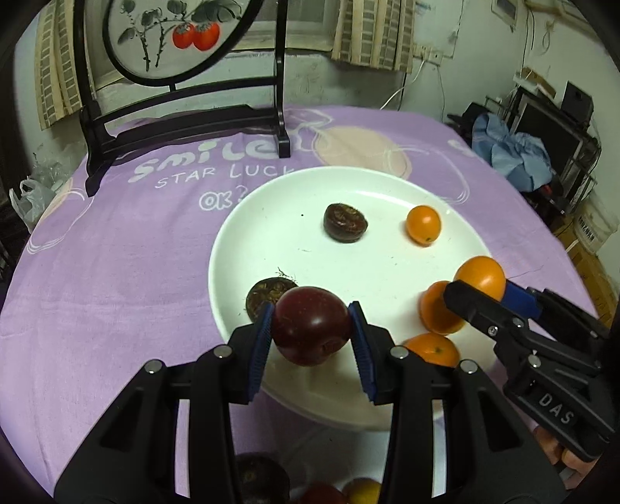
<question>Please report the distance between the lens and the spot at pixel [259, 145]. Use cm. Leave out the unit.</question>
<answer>34.5</answer>
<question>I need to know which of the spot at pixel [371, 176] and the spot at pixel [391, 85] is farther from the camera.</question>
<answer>spot at pixel [391, 85]</answer>
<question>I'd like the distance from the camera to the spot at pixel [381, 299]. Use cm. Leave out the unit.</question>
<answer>18.8</answer>
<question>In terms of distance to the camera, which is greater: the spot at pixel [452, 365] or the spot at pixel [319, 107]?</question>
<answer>spot at pixel [319, 107]</answer>
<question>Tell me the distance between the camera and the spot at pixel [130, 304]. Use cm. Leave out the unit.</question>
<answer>16.3</answer>
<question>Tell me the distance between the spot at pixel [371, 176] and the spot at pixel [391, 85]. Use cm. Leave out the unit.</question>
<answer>95.2</answer>
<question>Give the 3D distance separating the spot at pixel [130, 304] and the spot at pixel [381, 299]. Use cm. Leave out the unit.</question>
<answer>22.0</answer>
